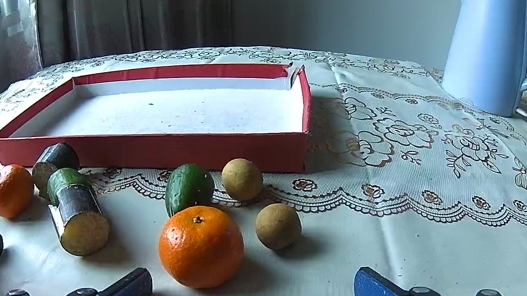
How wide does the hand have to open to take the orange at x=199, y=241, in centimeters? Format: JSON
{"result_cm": 4.3}
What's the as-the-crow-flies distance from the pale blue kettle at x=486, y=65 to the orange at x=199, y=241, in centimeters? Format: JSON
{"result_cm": 51.3}
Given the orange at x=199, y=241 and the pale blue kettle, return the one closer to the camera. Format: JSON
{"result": "orange"}
